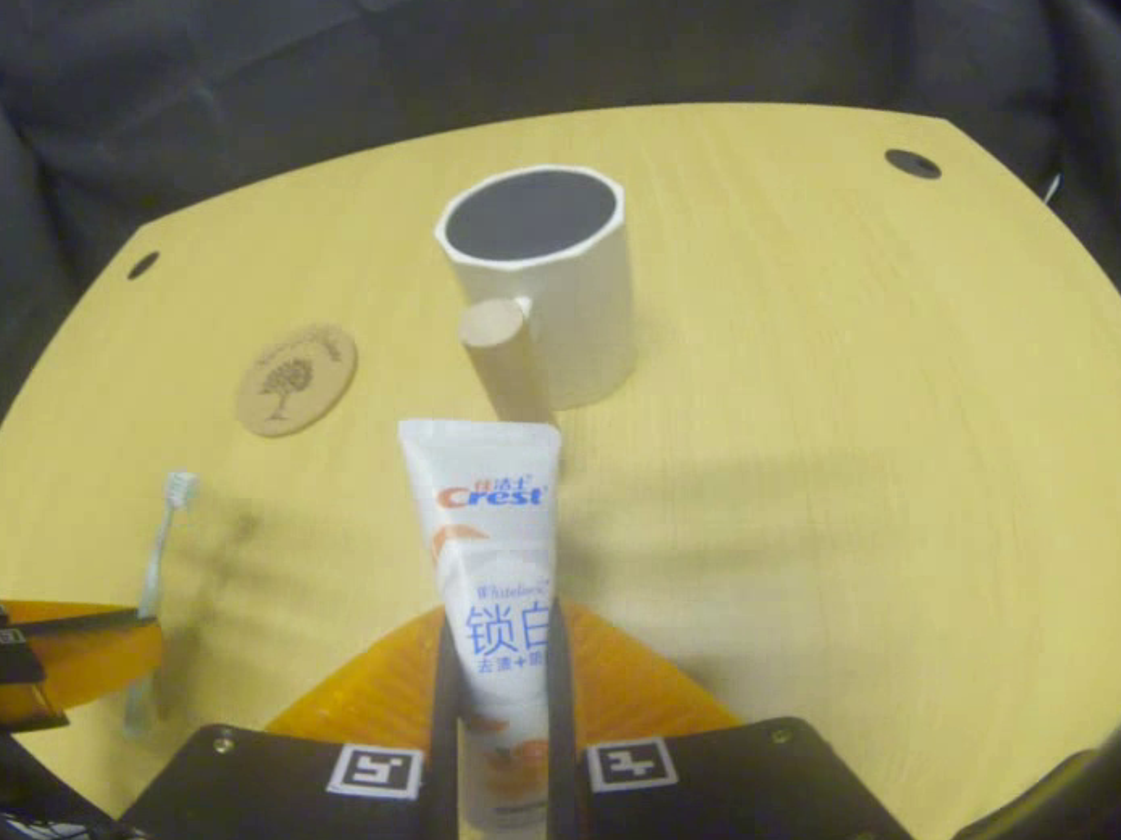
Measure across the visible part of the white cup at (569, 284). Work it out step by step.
True size ≈ 6.1 cm
Opposite edges: (466, 295), (629, 279)
Apparent size = √((629 - 466)² + (295 - 279)²) = 164 px
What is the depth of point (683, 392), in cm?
23.6
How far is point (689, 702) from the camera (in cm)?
8.9
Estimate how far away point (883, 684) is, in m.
0.136
